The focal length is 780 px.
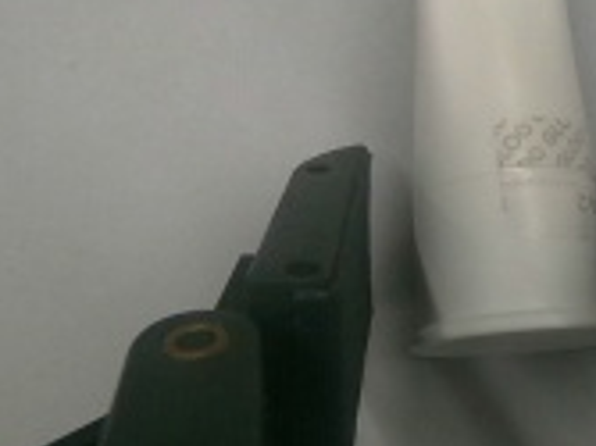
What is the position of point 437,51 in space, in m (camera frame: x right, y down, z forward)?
(0.018, -0.022, 0.095)

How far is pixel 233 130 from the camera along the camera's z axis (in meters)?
0.118

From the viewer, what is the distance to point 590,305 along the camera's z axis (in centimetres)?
8.2

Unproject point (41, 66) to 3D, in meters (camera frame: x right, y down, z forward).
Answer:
(-0.039, -0.024, 0.124)

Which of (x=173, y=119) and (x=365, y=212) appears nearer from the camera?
(x=365, y=212)

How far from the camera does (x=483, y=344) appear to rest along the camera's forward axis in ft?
0.284

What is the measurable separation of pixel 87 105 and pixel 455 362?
0.217 feet

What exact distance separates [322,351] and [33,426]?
5.9 centimetres

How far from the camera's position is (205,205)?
0.379 ft

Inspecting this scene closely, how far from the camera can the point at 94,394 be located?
111 millimetres

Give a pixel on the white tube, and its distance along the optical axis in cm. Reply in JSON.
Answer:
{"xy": [494, 55], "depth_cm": 9.2}

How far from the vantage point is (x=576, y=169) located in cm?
8.8

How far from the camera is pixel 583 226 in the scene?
8.6cm

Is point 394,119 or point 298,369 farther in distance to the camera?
point 394,119

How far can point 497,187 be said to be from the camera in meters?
0.086

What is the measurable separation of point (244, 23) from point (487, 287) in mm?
62

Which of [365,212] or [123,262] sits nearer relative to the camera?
[365,212]
